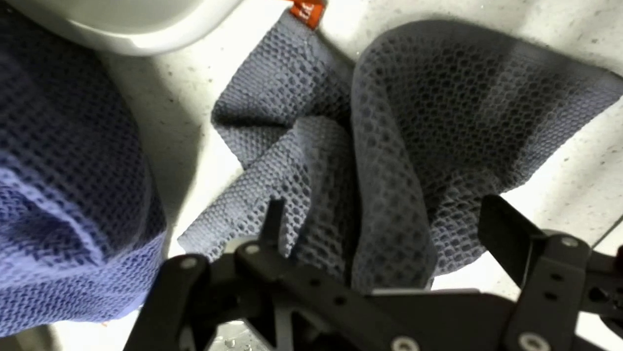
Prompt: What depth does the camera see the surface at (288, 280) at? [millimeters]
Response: 91

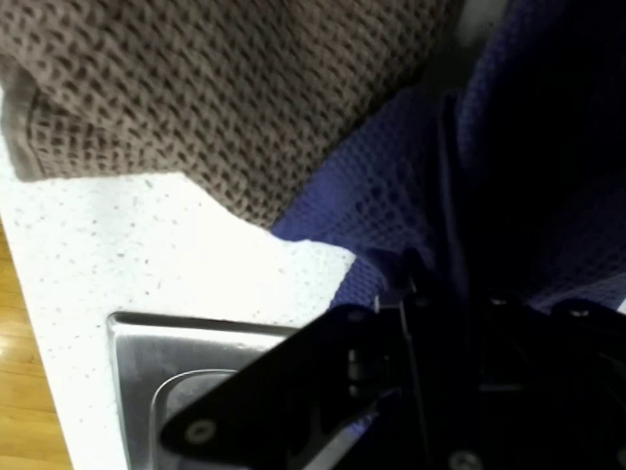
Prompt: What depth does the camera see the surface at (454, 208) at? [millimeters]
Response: 139

